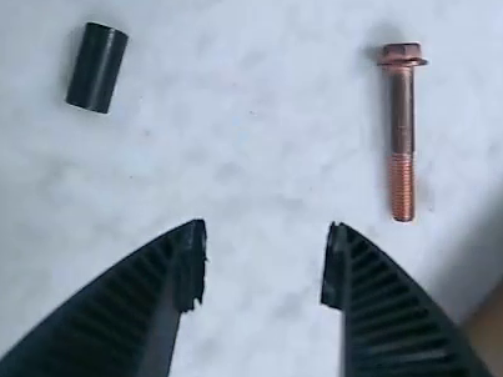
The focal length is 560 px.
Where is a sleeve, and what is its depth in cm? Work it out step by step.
Pixel: (96, 68)
Opposite edges: (84, 107), (108, 26)
Size in pixels = √((108 - 84)² + (107 - 26)²) = 84 px
Actual size ≈ 3.2 cm
Distance = focal length × actual size / size in pixels = 560 × 3.2 / 84 = 21.3 cm
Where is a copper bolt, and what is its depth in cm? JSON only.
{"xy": [403, 131], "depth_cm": 22.2}
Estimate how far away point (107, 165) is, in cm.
23.1
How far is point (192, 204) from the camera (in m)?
0.234
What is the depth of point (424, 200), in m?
0.235
